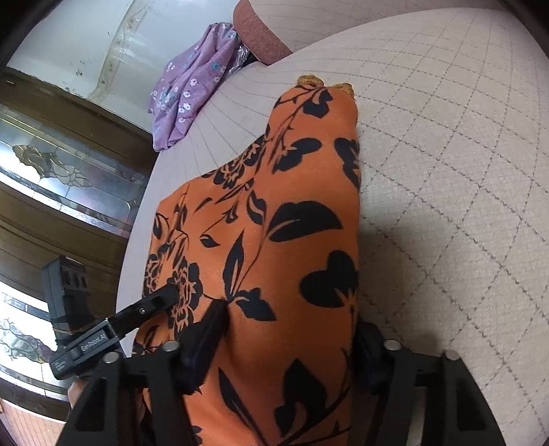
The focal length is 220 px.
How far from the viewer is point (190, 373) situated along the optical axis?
6.2 centimetres

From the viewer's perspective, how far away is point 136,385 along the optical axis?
56mm

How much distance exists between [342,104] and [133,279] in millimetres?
490

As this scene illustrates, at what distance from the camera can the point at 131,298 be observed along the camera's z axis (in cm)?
37.2

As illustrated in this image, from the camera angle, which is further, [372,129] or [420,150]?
[372,129]

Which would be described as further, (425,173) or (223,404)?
(425,173)

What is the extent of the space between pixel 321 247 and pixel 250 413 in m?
0.078

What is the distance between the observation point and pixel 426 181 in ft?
0.364

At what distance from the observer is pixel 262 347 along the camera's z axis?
0.074 metres

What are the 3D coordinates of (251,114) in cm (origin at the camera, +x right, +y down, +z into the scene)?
(-3.5, -16.5, 30.5)

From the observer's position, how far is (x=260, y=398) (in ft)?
0.218

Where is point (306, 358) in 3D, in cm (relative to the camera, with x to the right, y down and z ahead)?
(1.2, 4.9, 6.8)

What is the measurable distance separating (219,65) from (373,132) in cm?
51.3

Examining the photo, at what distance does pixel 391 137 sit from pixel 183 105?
1.847 feet

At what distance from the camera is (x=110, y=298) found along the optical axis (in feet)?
2.922

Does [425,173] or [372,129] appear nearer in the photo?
[425,173]

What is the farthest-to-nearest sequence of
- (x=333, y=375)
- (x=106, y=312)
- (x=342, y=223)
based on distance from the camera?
(x=106, y=312)
(x=342, y=223)
(x=333, y=375)

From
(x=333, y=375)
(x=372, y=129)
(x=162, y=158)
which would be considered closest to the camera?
(x=333, y=375)

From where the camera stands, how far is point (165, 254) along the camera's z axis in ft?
0.675

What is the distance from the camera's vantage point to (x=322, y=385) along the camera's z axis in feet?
0.211

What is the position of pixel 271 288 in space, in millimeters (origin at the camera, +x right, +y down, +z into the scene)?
(-1, 25, 83)
